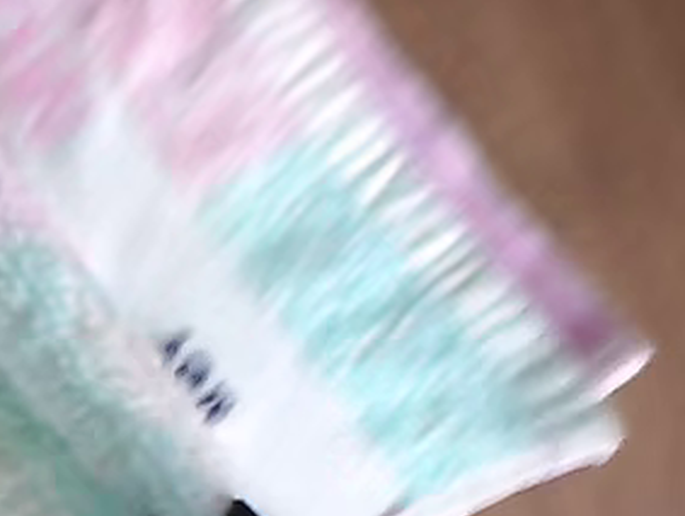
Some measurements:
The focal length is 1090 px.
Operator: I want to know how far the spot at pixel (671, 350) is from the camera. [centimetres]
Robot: About 23.2 centimetres
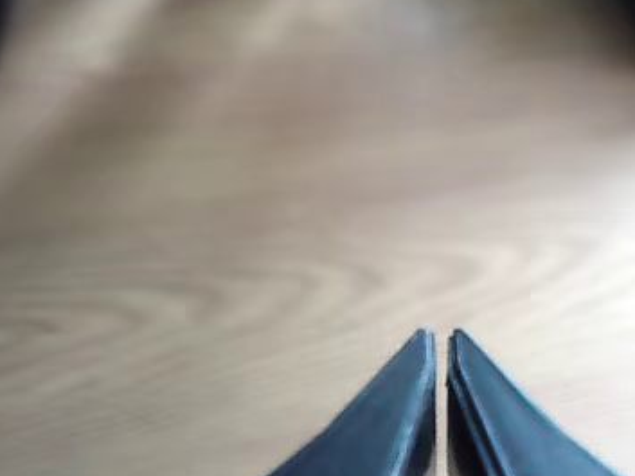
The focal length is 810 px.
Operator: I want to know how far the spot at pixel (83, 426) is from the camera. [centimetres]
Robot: About 32.4 centimetres
